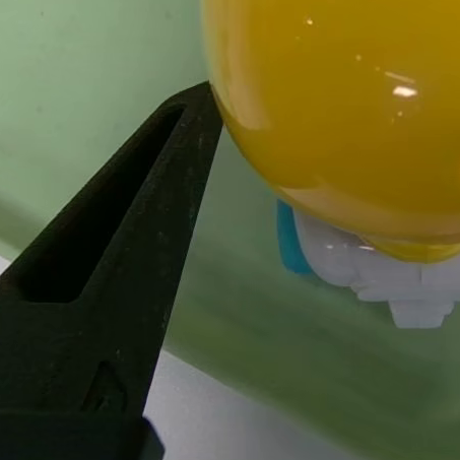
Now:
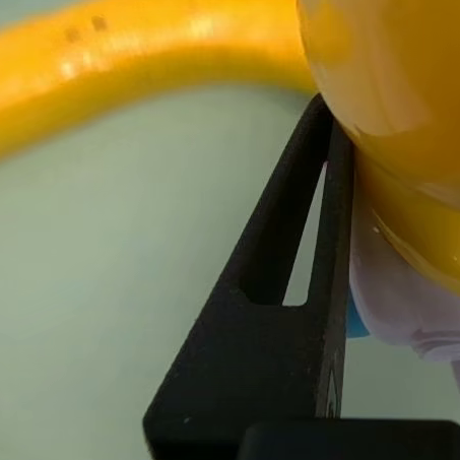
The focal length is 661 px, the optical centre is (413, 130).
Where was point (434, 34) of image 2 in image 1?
moved
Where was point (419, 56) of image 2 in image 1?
moved
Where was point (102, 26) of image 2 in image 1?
out of view
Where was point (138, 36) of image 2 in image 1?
out of view
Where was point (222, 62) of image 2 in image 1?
out of view
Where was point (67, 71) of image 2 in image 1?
out of view
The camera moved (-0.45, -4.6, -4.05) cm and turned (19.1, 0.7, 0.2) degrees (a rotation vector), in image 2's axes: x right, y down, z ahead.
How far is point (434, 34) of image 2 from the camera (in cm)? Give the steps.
Match in image 1: it moved, so can't triangulate
Estimated depth ≈ 7.0 cm
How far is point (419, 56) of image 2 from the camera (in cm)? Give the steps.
Match in image 1: it moved, so can't triangulate
Estimated depth ≈ 7.2 cm
